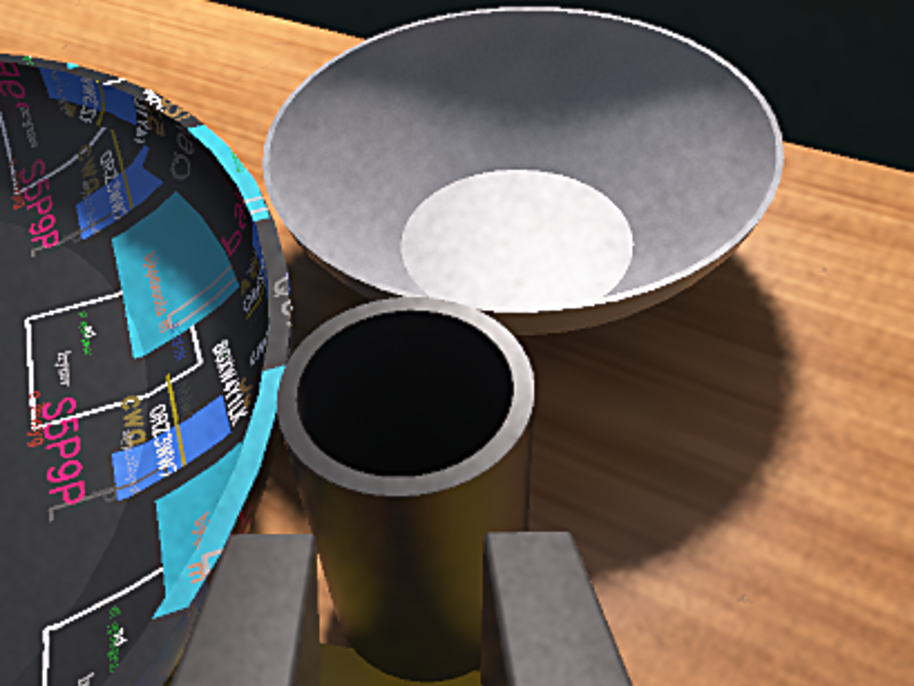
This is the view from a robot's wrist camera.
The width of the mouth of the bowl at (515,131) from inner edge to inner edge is 0.11 m.
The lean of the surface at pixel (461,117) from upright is 46°.
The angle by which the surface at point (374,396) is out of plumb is 1°.
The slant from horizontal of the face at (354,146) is 47°.
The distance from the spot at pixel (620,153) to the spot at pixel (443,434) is 0.12 m.
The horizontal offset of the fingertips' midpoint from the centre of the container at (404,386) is 0.04 m.
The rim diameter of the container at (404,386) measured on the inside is 0.03 m.
